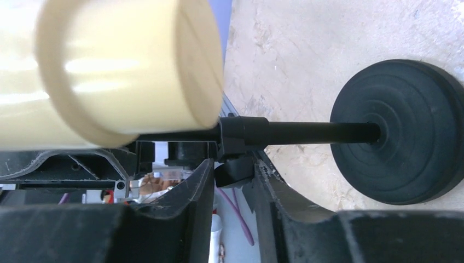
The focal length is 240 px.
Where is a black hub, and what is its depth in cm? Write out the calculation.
Pixel: (403, 96)
Opposite edges: (397, 59), (397, 204)
Size in pixels = 204 - 59 = 145 px
Actual size ≈ 10.7 cm
Depth = focal length × actual size / size in pixels = 240 × 10.7 / 145 = 17.7 cm
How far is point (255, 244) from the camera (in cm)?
45.2
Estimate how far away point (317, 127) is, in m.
0.161
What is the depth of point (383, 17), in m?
0.198
